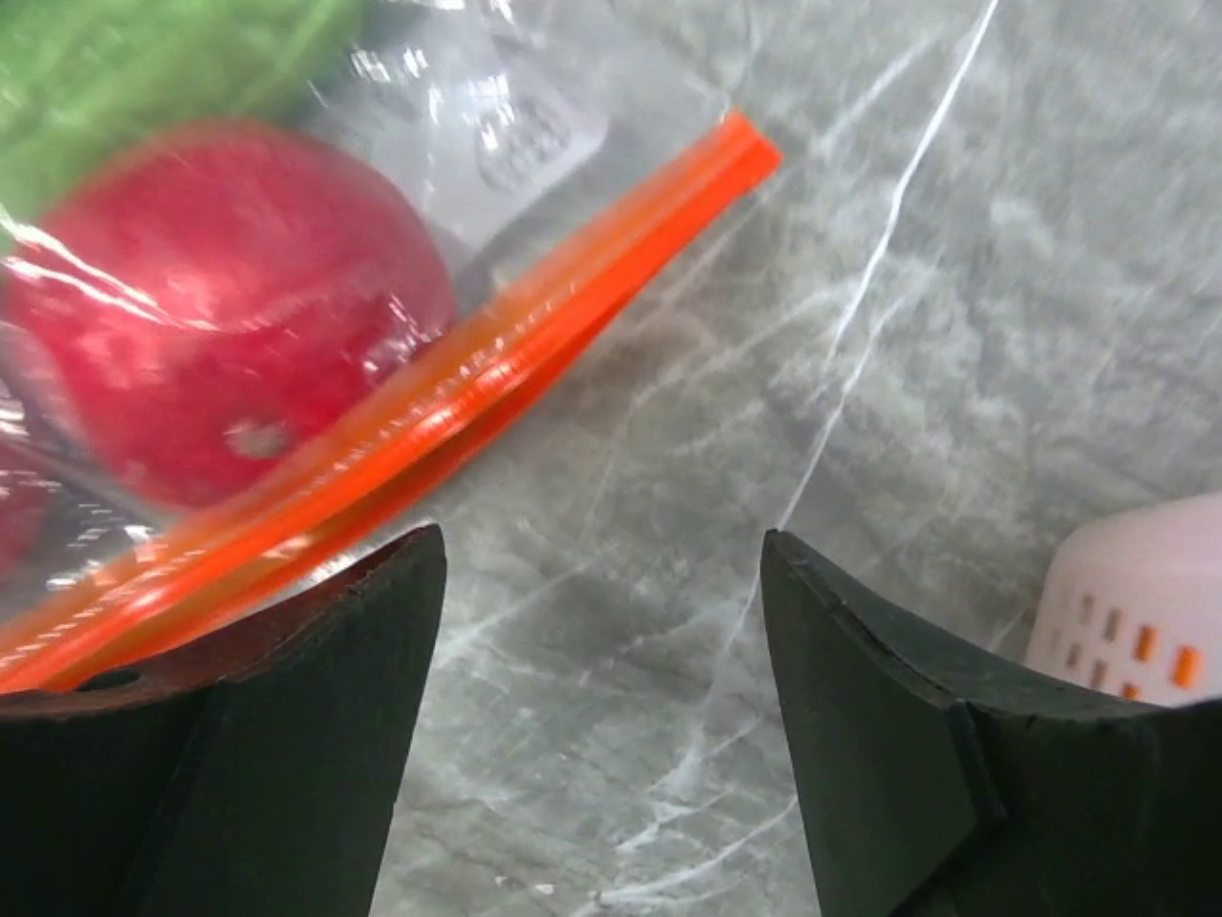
Going from the orange zip strip at x=226, y=558 to the green fruit at x=100, y=75 in camera left/right, up/down and forward/back terms: 0.031 m to the left, 0.113 m up and 0.002 m forward.
The way the red fruit at x=231, y=285 must go, vertically in the frame, to land at the green fruit at x=100, y=75 is up.
